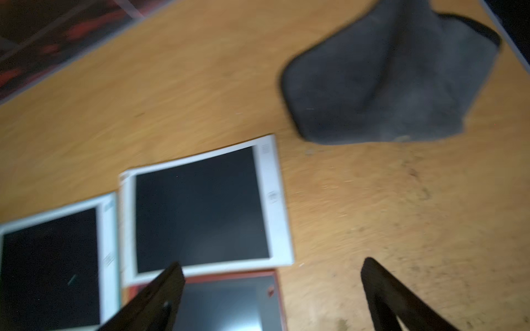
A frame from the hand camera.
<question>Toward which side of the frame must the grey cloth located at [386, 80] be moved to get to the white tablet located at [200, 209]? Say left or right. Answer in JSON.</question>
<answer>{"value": "left"}</answer>
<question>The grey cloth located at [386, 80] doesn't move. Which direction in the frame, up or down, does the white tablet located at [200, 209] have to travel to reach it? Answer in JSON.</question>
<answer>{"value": "up"}</answer>
